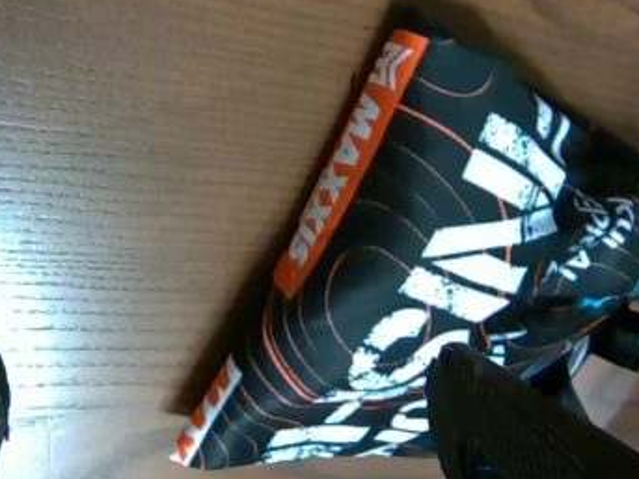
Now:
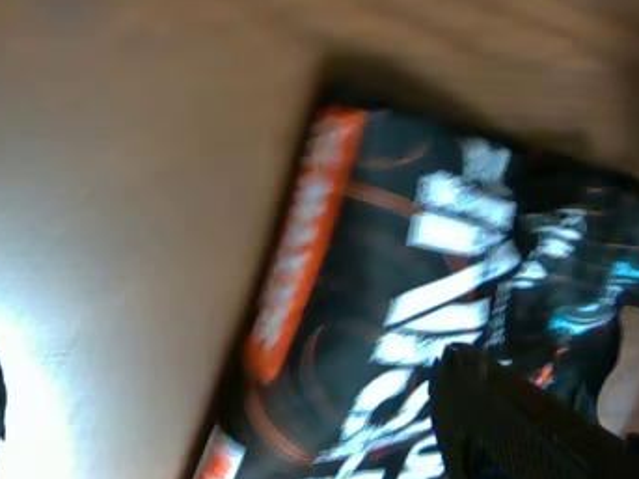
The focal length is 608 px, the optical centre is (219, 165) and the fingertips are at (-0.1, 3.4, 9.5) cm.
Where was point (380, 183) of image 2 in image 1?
[434, 111]
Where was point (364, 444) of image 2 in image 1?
[363, 393]
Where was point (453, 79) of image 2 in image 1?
[527, 42]
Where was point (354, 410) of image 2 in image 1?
[366, 344]
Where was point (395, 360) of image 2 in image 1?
[420, 298]
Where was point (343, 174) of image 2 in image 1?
[396, 94]
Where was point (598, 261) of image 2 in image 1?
out of view
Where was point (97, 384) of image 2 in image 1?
[117, 295]
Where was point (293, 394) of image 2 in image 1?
[304, 324]
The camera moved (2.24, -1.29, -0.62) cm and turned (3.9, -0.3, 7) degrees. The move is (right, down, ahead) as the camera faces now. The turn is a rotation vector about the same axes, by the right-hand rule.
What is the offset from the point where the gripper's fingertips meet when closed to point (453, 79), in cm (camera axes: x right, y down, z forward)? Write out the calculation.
In image 1: (527, 42)
Lens distortion: small
Corrected for the turn = (527, 42) rotated by (-3.9, 0.3, -7) degrees = (512, 48)
Parallax in x = 512 - 453 = 59 px
Pixels from centre = 512 - 219 = 293 px
Depth = (focal length * move right - pixels from centre * move ahead) / parallax = (608 * 2.24 - 293 * (-0.62)) / 59 = (1361.92 - (-181.66)) / 59 = 1543.58 / 59 = 26.2 cm
Right of the camera = (x - centre x) * depth / focal length = (453 - 219) * 26.2 / 608 = 10.1 cm
Down from the camera = (y - centre y) * depth / focal length = (79 - 165) * 26.2 / 608 = -3.7 cm
From the fingertips = (right, down, depth) - fingertips = (10.1, -3.7, 26.2) - (-0.1, 3.4, 9.5) = (10.2, -7.1, 16.7) cm
Is that point where the fingertips would close? no
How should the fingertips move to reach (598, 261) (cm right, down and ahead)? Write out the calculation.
In image 1: out of view, so can't triangulate
Depth by eye ≈ 26.2 cm
Right of the camera ≈ 16.6 cm
Down from the camera ≈ 4.2 cm
From the fingertips = (right, down, depth) - fingertips = (16.6, 4.2, 26.2) - (-0.1, 3.4, 9.5) = (16.7, 0.8, 16.7) cm
Is that point where the fingertips would close? no
